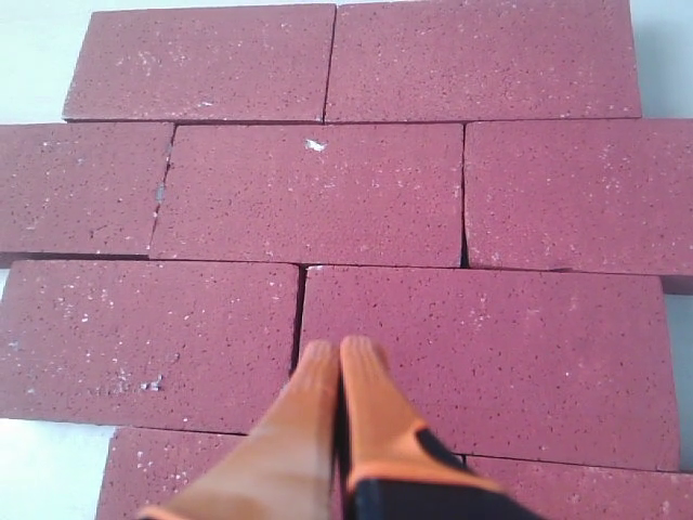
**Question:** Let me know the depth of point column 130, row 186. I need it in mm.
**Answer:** Estimated at 443 millimetres.

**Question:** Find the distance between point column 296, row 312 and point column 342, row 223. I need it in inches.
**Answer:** About 2.9 inches, straight-line.

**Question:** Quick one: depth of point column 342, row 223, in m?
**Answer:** Point column 342, row 223 sits about 0.402 metres away.

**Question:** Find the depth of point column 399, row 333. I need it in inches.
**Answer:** It's 14.4 inches away.

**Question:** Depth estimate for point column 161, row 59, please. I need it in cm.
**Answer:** Looks like 48.3 centimetres.

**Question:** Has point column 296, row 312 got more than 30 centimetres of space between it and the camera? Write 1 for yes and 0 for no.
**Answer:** 1

